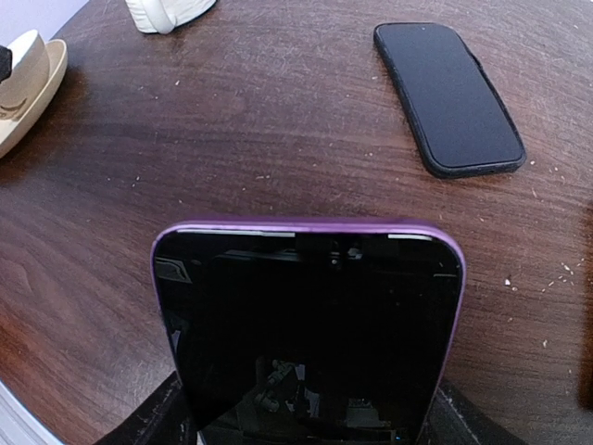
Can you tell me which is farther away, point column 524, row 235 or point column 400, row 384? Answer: Point column 524, row 235
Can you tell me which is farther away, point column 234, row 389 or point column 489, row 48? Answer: Point column 489, row 48
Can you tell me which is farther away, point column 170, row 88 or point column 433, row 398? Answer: Point column 170, row 88
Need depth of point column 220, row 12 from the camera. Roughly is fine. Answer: Roughly 277 mm
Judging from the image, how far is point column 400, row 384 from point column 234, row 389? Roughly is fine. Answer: Roughly 42 mm
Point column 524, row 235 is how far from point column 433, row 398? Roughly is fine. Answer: Roughly 141 mm
